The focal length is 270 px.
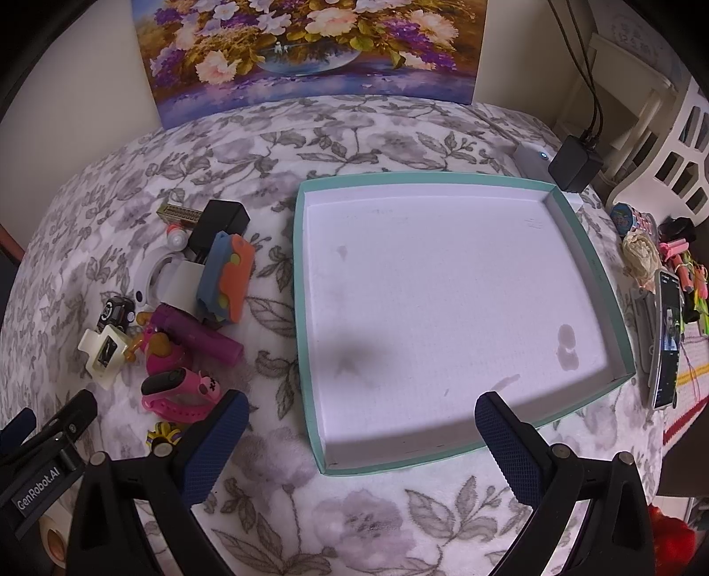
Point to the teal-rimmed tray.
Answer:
(306, 310)

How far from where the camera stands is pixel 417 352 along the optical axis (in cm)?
19.5

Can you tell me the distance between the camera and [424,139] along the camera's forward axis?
0.30 m

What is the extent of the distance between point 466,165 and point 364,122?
0.495 feet

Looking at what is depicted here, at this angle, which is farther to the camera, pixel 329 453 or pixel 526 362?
pixel 526 362

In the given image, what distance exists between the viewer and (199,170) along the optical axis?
0.925ft

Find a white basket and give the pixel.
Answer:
(683,146)

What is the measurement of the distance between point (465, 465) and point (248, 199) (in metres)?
0.32

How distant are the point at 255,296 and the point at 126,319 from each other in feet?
0.49

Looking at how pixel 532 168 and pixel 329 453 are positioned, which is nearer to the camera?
pixel 329 453

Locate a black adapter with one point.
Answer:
[576,164]

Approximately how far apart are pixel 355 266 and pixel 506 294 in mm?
134

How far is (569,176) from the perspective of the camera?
218 millimetres

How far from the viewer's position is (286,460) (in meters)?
0.17

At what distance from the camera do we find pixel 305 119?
31.9 cm

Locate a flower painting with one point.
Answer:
(310, 49)

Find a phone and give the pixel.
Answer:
(667,341)

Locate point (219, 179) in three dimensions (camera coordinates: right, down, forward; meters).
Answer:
(-0.171, -0.161, 0.272)

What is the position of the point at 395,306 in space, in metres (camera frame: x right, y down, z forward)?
(0.027, -0.004, 0.208)

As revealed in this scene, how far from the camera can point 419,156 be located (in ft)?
0.93

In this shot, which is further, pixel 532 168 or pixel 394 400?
pixel 532 168

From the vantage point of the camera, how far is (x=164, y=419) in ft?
0.56
